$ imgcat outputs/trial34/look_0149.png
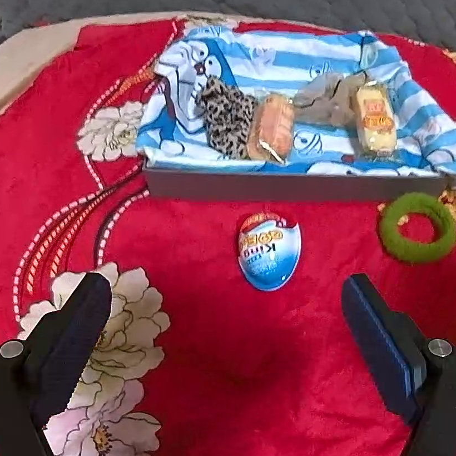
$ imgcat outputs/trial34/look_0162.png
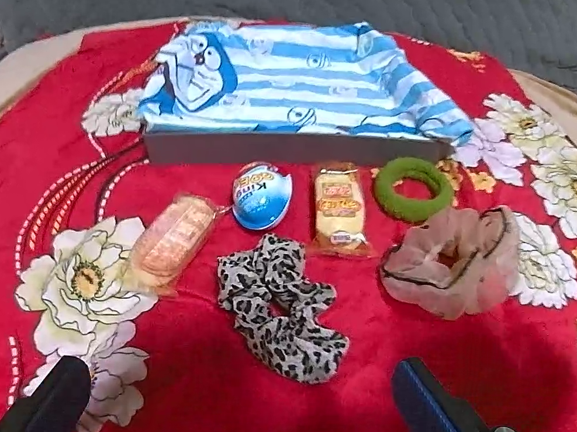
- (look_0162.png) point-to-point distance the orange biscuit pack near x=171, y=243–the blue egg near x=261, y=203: 7.6 centimetres
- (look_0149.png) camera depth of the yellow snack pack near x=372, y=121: 33.5 centimetres
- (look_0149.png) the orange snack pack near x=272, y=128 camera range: 33.6 centimetres
